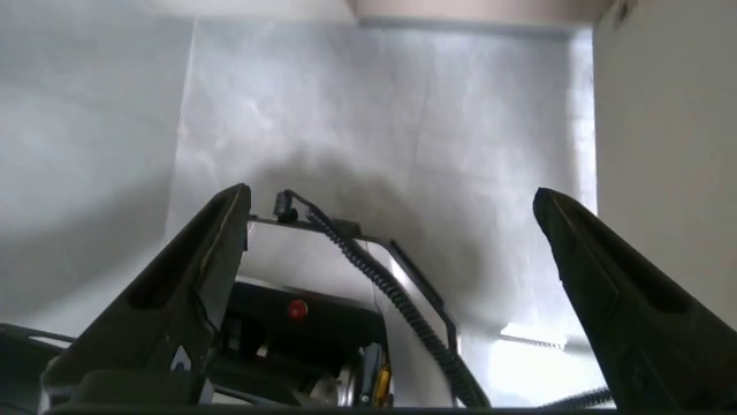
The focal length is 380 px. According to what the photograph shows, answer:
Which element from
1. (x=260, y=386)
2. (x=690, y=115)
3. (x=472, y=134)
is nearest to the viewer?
(x=690, y=115)

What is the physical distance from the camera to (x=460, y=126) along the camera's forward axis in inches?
29.36

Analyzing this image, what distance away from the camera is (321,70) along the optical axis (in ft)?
2.634

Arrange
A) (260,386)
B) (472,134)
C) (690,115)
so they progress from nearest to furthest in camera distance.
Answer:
(690,115)
(260,386)
(472,134)

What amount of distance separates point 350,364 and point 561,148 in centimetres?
53.8

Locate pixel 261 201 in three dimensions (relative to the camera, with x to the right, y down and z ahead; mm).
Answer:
(-235, -12, 854)

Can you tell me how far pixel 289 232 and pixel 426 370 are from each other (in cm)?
26.4

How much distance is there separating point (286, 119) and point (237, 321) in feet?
1.446

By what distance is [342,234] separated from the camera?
0.528 meters

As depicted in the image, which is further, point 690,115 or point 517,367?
point 517,367

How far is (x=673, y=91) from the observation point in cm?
35.6

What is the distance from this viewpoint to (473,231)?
75.0 cm

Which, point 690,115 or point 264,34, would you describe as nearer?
point 690,115

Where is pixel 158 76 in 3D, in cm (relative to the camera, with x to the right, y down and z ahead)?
(-43.8, -27.3, 79.3)

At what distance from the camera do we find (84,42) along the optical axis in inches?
25.42

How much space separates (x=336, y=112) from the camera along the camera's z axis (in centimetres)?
80.1

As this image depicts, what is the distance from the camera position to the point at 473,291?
76.0cm

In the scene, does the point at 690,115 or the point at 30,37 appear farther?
the point at 30,37

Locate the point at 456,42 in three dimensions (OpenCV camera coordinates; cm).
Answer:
(17.5, -32.0, 73.4)

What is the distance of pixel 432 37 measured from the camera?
2.441ft

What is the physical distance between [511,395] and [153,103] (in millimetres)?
955

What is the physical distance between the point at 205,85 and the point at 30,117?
1.121 ft

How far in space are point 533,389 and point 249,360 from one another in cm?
55.8
